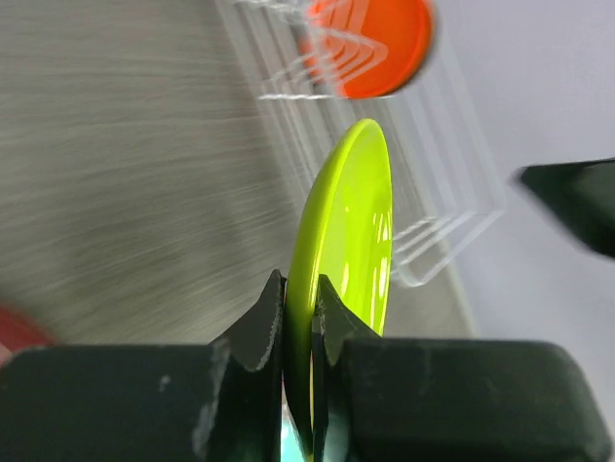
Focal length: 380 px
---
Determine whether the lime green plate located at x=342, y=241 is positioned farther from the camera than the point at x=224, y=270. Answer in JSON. {"estimate": false}
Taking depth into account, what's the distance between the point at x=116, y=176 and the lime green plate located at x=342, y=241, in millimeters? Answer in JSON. {"estimate_mm": 182}
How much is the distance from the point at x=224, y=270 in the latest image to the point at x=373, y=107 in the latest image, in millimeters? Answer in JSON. {"estimate_mm": 377}
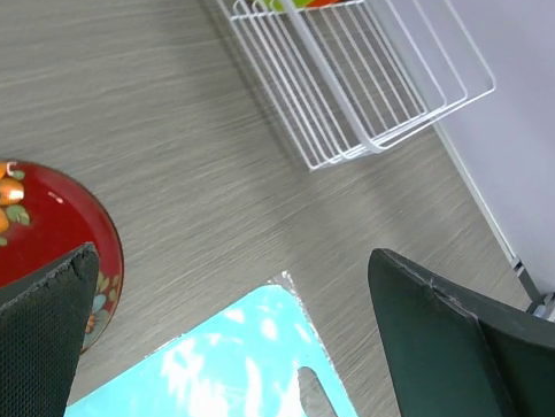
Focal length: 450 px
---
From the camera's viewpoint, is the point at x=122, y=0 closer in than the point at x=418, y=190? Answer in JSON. {"estimate": true}
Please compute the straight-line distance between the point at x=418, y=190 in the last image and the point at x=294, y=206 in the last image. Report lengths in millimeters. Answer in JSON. {"estimate_mm": 224}
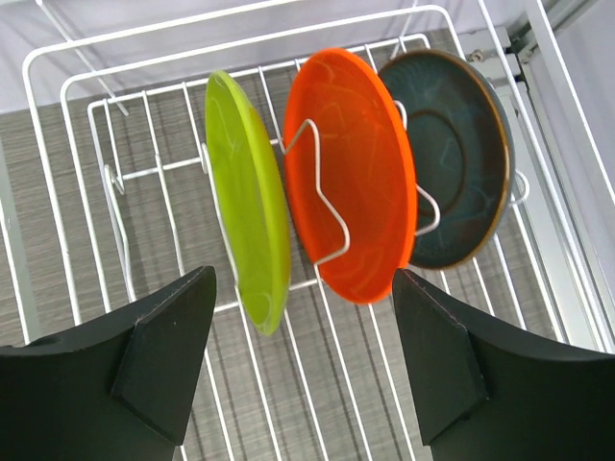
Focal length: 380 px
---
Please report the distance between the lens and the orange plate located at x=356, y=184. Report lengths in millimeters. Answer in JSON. {"estimate_mm": 218}
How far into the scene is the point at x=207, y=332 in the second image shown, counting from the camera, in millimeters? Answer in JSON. {"estimate_mm": 384}
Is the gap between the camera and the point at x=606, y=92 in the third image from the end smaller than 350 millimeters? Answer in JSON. {"estimate": false}
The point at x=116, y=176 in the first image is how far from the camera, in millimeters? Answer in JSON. {"estimate_mm": 277}
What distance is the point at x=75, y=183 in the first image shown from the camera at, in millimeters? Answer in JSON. {"estimate_mm": 256}
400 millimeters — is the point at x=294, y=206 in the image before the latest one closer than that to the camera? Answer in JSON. {"estimate": false}
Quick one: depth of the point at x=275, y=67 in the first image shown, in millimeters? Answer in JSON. {"estimate_mm": 437}
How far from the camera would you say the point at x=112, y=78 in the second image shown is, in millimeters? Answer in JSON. {"estimate_mm": 409}
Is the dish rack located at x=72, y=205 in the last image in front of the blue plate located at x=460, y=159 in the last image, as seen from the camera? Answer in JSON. {"estimate": false}
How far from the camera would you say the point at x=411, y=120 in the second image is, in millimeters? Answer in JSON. {"estimate_mm": 641}
